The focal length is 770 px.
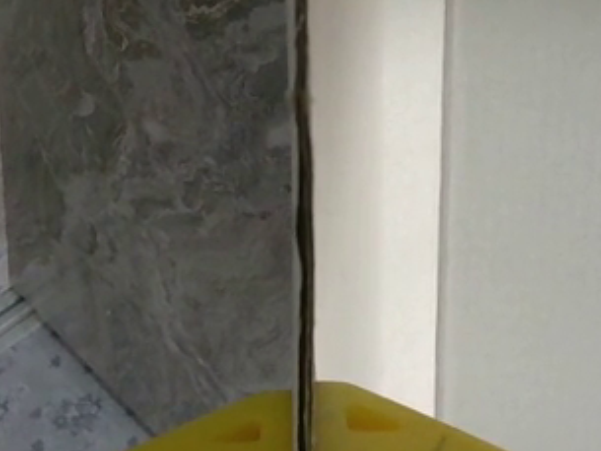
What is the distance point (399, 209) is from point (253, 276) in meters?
0.25

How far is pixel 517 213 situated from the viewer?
0.753 feet

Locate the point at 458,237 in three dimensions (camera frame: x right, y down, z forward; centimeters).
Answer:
(4.8, 0.3, 23.7)

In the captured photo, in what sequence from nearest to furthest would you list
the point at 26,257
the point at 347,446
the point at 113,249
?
the point at 347,446 → the point at 113,249 → the point at 26,257

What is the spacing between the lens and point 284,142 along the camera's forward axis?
0.40 m

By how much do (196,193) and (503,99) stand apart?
0.927 ft

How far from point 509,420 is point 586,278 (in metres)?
0.05

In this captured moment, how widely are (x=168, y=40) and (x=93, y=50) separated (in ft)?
0.25

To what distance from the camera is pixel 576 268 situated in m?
0.23

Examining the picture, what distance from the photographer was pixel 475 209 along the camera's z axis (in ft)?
0.76

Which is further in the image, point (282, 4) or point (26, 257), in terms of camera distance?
point (26, 257)

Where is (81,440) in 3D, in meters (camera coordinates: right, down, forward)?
(-0.208, 0.202, 0.755)

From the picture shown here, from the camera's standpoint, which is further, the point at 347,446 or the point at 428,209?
the point at 428,209

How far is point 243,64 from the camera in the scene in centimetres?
38.4

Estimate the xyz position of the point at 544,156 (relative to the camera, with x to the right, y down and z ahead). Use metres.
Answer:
(0.071, -0.020, 0.222)

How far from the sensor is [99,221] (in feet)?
1.91

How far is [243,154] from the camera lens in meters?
0.42

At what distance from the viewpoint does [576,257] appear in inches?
8.99

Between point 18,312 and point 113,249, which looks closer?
point 113,249

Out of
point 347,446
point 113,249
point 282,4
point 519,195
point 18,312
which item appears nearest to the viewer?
point 347,446

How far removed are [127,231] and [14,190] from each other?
0.514 ft

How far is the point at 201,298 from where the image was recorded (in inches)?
21.24

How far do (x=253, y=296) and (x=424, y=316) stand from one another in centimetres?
25.8
